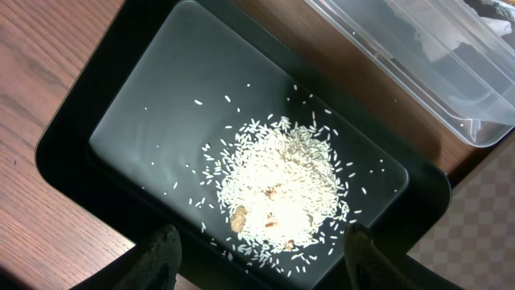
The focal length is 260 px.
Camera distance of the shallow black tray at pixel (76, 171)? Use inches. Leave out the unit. 8.6
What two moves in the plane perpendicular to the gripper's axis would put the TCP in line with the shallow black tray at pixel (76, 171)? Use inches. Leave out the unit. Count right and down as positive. [-6.1, 1.7]
